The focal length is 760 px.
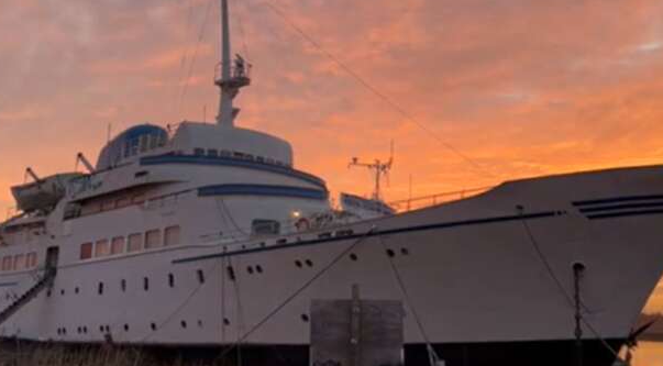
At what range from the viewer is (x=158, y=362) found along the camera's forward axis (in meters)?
26.8

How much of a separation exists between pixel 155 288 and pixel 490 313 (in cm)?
1343

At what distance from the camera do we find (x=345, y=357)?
7174 millimetres

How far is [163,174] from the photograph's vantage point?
30211 millimetres

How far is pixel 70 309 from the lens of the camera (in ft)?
111

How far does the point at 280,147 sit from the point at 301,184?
251 centimetres

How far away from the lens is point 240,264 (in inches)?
963

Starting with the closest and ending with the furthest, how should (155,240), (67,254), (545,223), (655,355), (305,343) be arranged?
1. (545,223)
2. (305,343)
3. (155,240)
4. (67,254)
5. (655,355)

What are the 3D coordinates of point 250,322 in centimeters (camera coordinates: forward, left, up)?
(2427, 258, -440)

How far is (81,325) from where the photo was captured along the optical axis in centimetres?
3258

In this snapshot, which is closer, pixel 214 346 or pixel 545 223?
pixel 545 223

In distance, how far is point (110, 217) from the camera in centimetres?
3222

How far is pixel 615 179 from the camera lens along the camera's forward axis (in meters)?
18.3

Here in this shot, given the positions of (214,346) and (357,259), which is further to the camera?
(214,346)

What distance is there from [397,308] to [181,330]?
20.6 metres

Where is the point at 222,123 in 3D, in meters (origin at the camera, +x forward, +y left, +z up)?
(34.30, 4.94, 2.68)

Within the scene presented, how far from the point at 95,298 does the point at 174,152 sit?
713cm

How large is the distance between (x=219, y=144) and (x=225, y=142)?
0.35 meters

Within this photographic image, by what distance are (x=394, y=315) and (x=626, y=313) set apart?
44.2 feet

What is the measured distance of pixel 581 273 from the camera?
62.1 feet

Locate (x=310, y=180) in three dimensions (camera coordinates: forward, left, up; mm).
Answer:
(33314, 926, 100)

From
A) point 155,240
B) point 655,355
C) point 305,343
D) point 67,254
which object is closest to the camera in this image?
point 305,343

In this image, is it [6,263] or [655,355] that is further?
[655,355]
